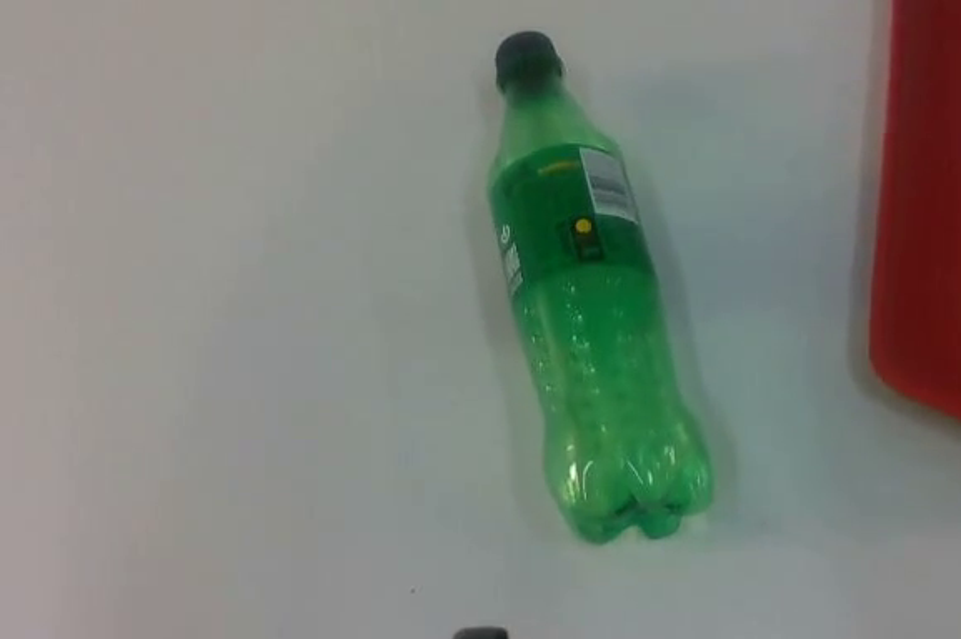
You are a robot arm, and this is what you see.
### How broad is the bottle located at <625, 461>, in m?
About 0.056 meters, judging by the image.

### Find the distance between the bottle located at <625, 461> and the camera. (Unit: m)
I'd estimate 0.365 meters.

